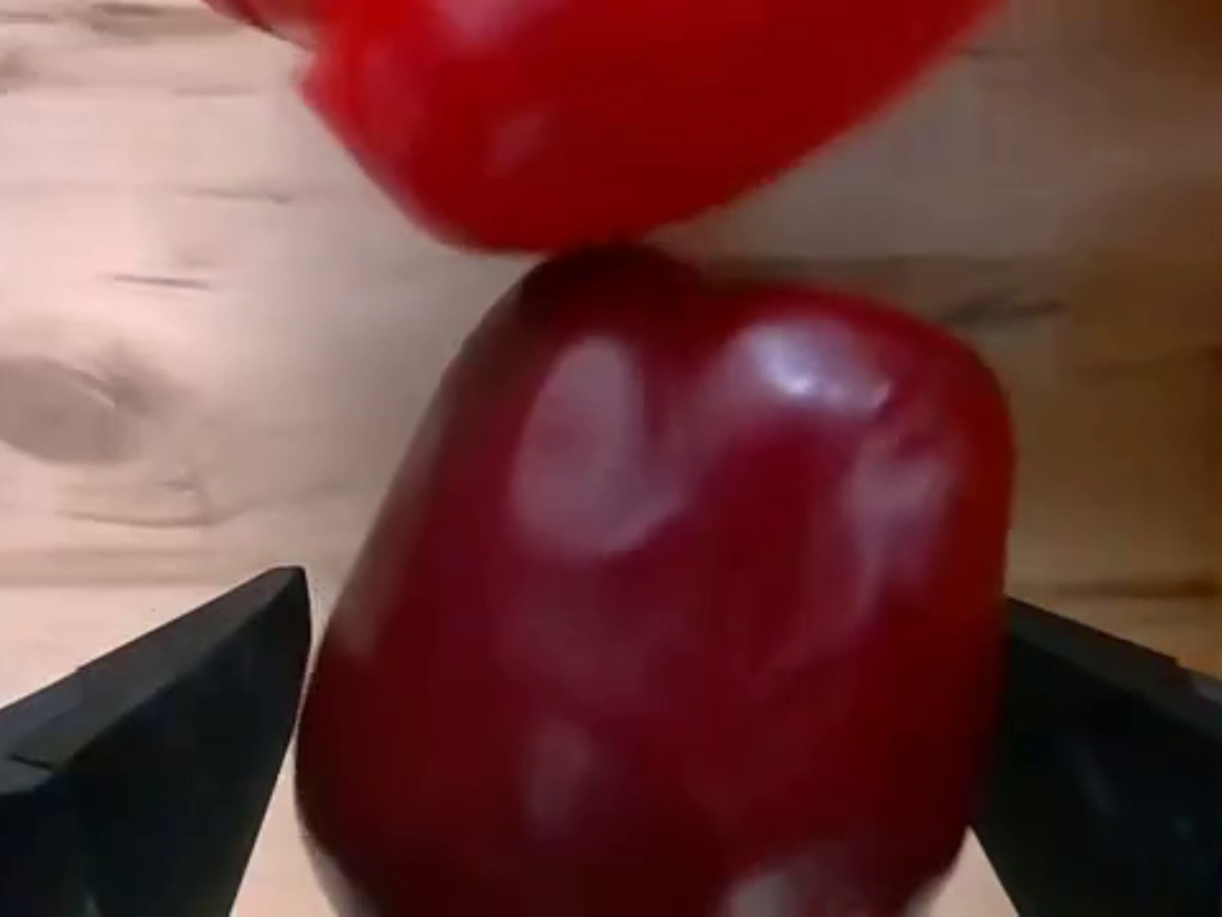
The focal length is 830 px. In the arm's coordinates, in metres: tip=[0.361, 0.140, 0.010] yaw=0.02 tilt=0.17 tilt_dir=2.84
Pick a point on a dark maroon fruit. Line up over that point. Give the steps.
Dark maroon fruit: at (663, 587)
Going straight down, the gripper lands at: (616, 601)
Error right in the image ≈ 0.005 m
Error up in the image ≈ 0.018 m
Image right, in the arm's axes = (cos(yaw), sin(yaw)) = (cos(0.02), sin(0.02)) = (1.000, 0.020)
Image up, in the arm's axes = (-sin(yaw), cos(yaw)) = (-0.020, 1.000)
Move = error right × image right + error up × image up = 0.005 × (1.000, 0.020) + 0.018 × (-0.020, 1.000) = (0.005, 0.018) m
Goal = tip + move = (0.361, 0.140) + (0.005, 0.018) = (0.366, 0.158) m
Length of the move = √(0.005² + 0.018²) = 0.019 m
Lined up to begin with (within 0.02 m)? 0.019 < 0.02, so yes
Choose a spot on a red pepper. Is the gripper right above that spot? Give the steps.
Red pepper: at (596, 103)
Going straight down, the gripper lands at: (616, 601)
Error right in the image ≈ -0.002 m
Error up in the image ≈ 0.057 m
Image right, in the arm's axes = (cos(yaw), sin(yaw)) = (cos(0.02), sin(0.02)) = (1.000, 0.020)
Image up, in the arm's axes = (-sin(yaw), cos(yaw)) = (-0.020, 1.000)
Move = error right × image right + error up × image up = -0.002 × (1.000, 0.020) + 0.057 × (-0.020, 1.000) = (-0.003, 0.057) m
Goal = tip + move = (0.361, 0.140) + (-0.003, 0.057) = (0.358, 0.197) m
Length of the move = √((-0.003)² + 0.057²) = 0.057 m
Lined up (within 0.02 m)? 0.057 ≥ 0.02, so no
